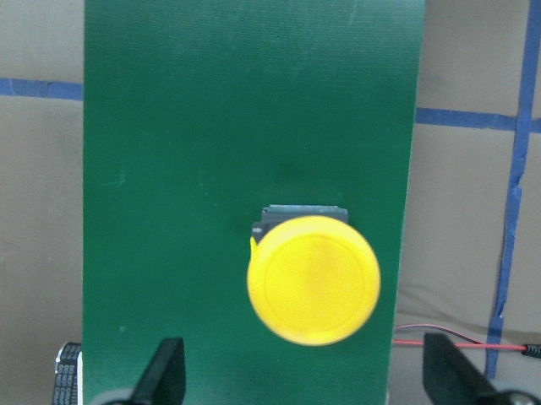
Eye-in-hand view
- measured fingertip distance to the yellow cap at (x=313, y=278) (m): 0.038
